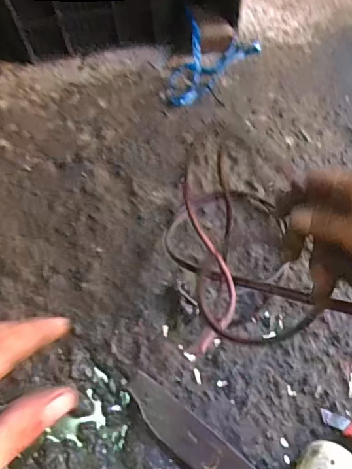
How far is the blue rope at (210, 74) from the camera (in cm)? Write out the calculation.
Edges: (191, 8), (168, 105)
True size ≈ 19.4 cm
Apparent size = √((191 - 168)² + (105 - 8)²) = 100 px
Focal length ≈ 450 px
Depth = focal length · true size / apparent size = 450 · 19.4 / 100 = 87.3 cm
